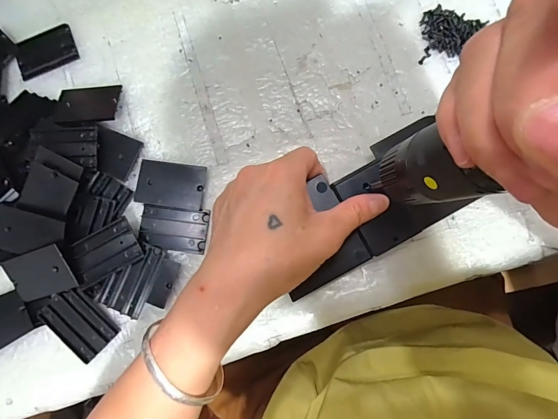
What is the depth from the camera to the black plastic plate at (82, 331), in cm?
25.5
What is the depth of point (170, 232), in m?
0.266
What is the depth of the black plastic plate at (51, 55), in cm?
30.2
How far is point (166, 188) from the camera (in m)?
0.270
